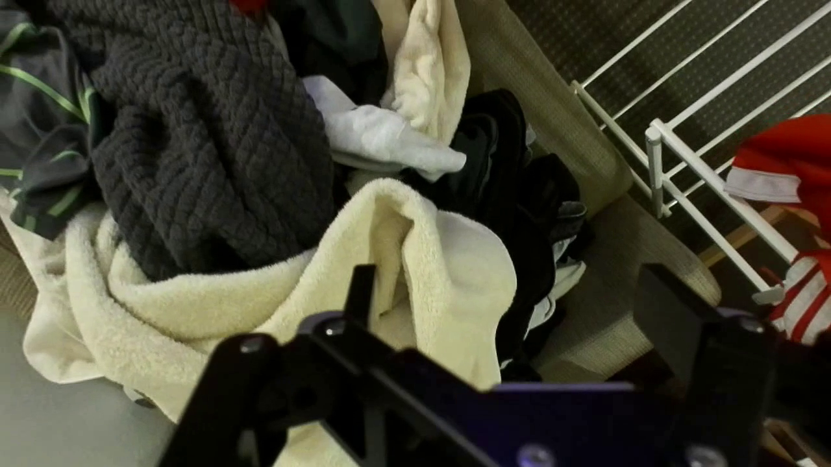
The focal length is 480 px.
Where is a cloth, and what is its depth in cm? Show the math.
Position in the image: (211, 161)
Endpoints: (92, 152), (304, 90)
Apparent size = sqrt((304 - 92)**2 + (152 - 90)**2) = 221 px
Real size ~ 19.8 cm
Depth = focal length * real size / apparent size = 480 * 19.8 / 221 = 43.0 cm
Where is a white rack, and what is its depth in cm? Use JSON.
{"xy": [662, 138], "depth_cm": 61.8}
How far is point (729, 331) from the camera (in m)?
0.118
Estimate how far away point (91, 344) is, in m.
0.393
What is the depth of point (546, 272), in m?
0.636
